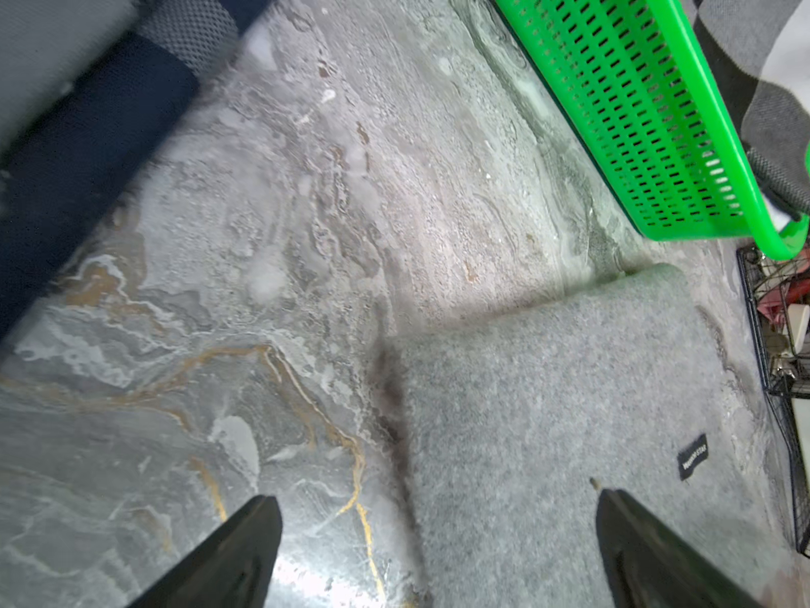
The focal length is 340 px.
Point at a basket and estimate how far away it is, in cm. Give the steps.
Position in the image: (617, 55)
Edge pixels: (593, 160), (715, 84)
Size in pixels = sqrt((715 - 593)^2 + (160 - 84)^2) = 144 px
Actual size ≈ 9.6 cm
Depth = focal length * actual size / size in pixels = 340 * 9.6 / 144 = 22.7 cm
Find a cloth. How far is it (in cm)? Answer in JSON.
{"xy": [47, 212], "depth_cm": 11.4}
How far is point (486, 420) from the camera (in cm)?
17.4
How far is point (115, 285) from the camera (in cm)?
13.1
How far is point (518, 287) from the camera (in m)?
0.235
